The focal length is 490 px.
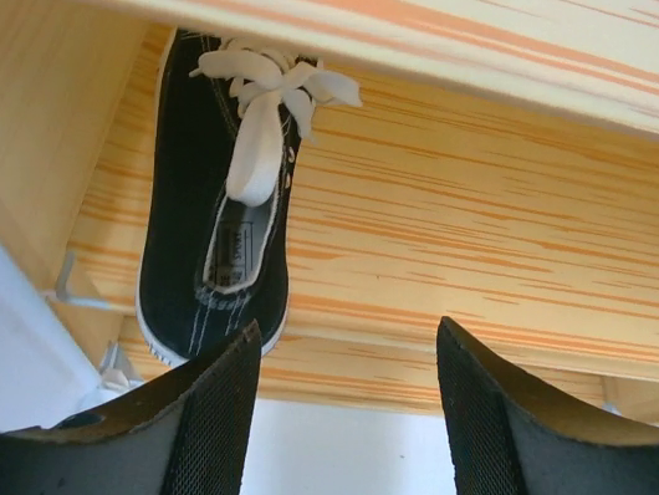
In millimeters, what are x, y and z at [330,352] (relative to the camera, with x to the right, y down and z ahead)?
(1, 82, 379)

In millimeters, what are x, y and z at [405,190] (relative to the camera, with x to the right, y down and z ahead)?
(46, -34, 293)

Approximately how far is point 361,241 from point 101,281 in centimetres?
13.1

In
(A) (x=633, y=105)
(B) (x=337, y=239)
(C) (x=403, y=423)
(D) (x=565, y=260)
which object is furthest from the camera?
(C) (x=403, y=423)

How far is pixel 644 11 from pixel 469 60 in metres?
0.064

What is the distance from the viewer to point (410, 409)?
0.388m

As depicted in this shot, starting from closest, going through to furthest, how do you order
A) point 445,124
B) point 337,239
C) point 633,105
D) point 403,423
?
point 633,105
point 337,239
point 445,124
point 403,423

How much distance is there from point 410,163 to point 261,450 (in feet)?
0.750

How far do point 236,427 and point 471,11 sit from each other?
0.111 metres

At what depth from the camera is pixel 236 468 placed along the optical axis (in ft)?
0.386

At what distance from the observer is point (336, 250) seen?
0.263 meters

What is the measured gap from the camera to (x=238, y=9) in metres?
0.099

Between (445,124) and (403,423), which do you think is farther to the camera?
(403,423)

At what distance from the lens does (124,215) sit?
24.6 centimetres

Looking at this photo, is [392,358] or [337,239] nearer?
[337,239]

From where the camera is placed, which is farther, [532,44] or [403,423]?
[403,423]

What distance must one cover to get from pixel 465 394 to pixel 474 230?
0.647ft

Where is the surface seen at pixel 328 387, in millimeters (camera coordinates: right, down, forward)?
(0, 106, 366)

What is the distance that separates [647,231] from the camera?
0.322 meters

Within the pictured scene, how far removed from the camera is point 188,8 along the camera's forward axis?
99mm

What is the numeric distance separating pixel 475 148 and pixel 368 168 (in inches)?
3.20

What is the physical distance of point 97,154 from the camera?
0.834ft

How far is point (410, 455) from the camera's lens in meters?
0.371
